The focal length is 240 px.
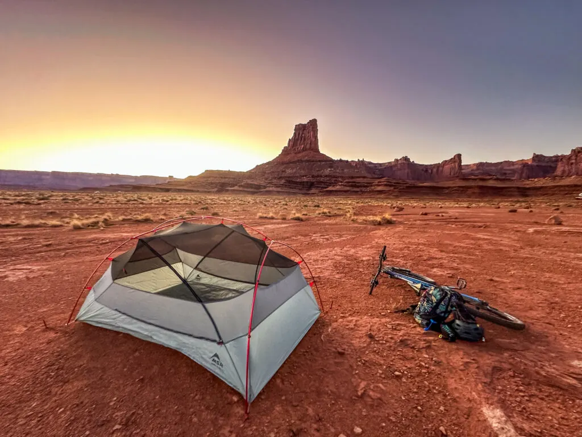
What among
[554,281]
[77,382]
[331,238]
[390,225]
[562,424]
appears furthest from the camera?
[390,225]

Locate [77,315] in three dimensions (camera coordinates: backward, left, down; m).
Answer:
(-5.16, 4.57, 2.07)

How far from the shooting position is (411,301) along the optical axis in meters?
6.18

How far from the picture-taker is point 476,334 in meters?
4.44

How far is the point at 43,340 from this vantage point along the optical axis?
4.57m

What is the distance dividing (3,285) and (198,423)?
824 cm

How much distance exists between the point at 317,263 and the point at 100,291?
259 inches

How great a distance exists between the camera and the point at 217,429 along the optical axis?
2979mm

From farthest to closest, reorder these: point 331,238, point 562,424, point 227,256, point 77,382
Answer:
point 331,238 > point 227,256 > point 77,382 > point 562,424

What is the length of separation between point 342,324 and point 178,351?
3.25 metres

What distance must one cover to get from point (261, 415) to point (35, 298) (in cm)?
704

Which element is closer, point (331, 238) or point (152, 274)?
point (152, 274)

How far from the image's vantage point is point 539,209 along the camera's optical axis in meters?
28.8

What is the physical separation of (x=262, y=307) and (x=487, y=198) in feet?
264

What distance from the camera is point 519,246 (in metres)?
11.0

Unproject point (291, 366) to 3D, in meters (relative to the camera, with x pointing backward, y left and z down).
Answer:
(-4.02, 0.00, 2.45)

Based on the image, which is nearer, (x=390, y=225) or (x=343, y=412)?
(x=343, y=412)

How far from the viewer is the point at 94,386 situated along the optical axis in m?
3.57

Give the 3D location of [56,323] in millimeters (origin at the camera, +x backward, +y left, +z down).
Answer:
(-5156, 5000, 2236)

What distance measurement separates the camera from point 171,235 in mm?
5395

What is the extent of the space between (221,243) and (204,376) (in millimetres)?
2575

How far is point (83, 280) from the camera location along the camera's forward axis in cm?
758

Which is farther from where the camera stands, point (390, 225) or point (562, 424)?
point (390, 225)
